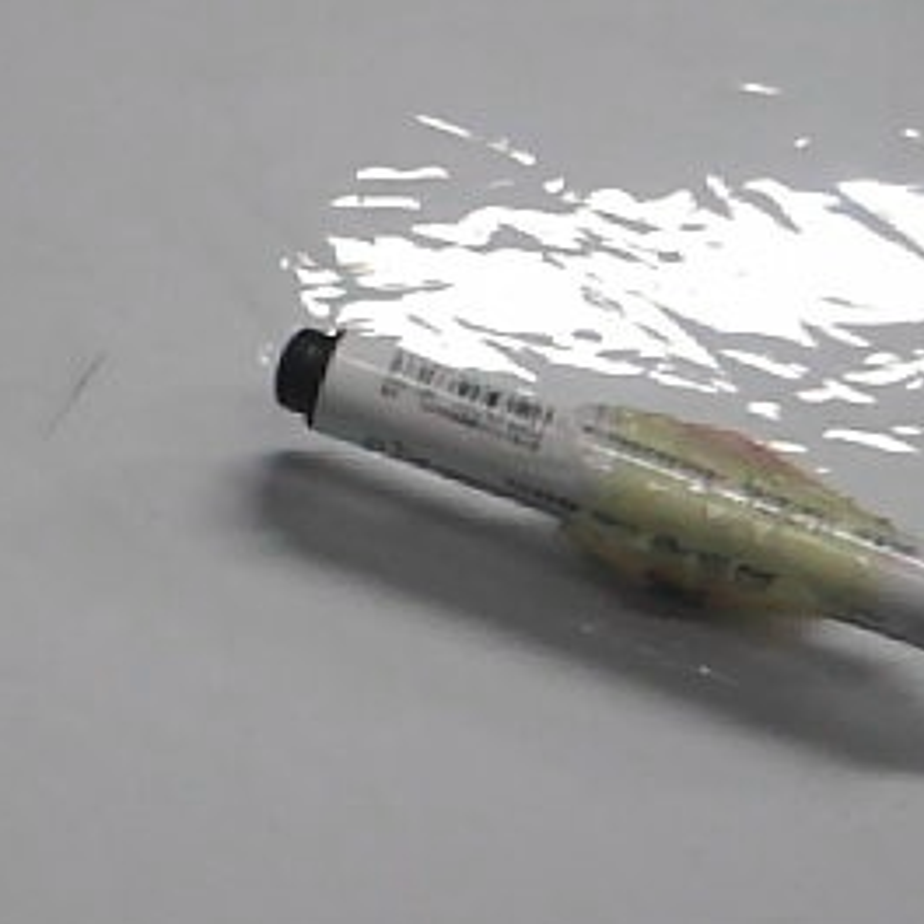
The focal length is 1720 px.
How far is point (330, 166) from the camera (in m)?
0.298
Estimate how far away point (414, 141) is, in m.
0.300
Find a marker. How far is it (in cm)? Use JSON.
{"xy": [694, 509], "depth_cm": 25.0}
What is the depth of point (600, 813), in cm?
26.0
